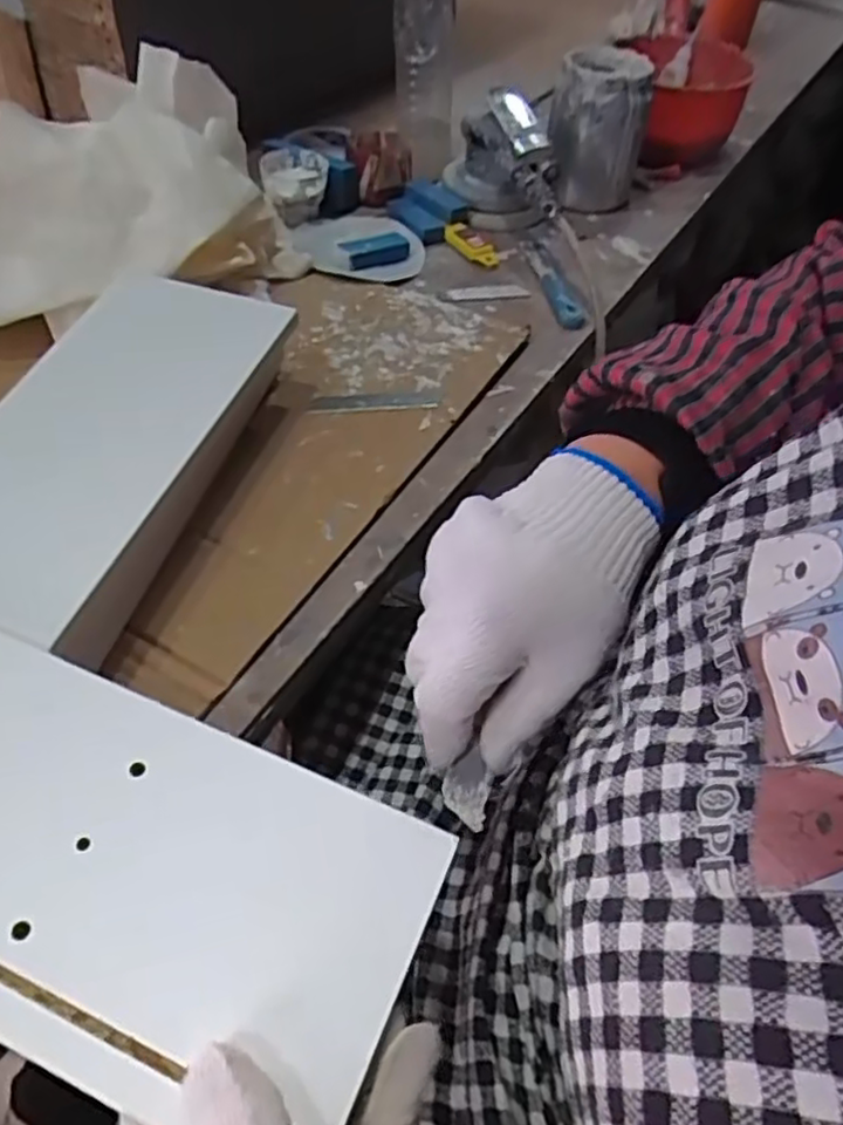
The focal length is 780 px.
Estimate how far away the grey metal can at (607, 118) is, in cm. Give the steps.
Edges: (610, 44), (575, 212)
Actual span ≈ 16.7 cm
Span in pixels = √((610 − 575)² + (212 − 44)²) = 172 px
Depth = focal length × actual span ÷ span in pixels = 780 × 16.7 ÷ 172 = 75.7 cm
